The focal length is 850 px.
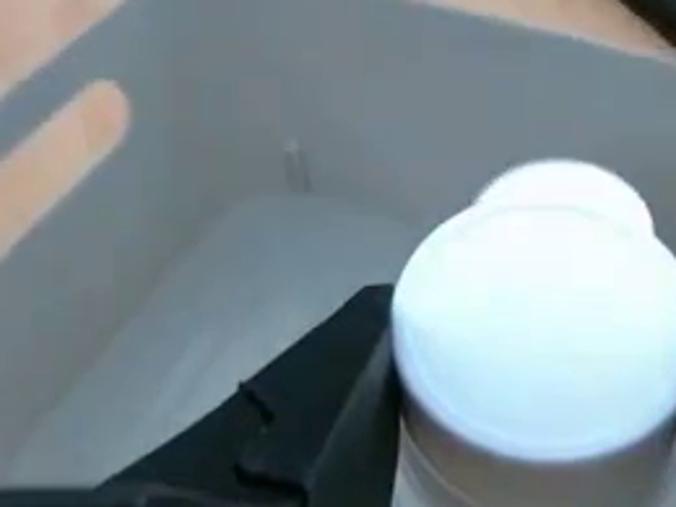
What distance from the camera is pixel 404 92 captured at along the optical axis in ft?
0.719

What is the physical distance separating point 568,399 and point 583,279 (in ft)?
0.047

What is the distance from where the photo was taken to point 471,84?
204mm

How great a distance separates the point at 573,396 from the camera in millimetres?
83

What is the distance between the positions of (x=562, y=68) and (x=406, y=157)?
6.0 cm

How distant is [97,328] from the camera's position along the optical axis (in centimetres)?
23.9

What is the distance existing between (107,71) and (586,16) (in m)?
0.192

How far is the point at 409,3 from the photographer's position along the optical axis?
7.83 inches

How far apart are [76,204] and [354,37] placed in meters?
0.081

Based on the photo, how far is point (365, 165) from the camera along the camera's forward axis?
247 mm

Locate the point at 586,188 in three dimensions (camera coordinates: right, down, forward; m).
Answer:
(0.032, -0.008, 0.103)

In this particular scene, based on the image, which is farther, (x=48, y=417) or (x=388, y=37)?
(x=48, y=417)

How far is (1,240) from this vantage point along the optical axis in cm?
27.9

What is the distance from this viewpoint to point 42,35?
1.148 feet

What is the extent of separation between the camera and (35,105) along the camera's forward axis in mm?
198

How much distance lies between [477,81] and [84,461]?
13.6 cm

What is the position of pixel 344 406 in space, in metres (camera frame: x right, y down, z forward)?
(0.001, 0.013, 0.074)

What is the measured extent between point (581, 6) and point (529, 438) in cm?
27.9

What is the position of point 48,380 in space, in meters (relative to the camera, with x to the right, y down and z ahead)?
(-0.073, 0.032, 0.231)
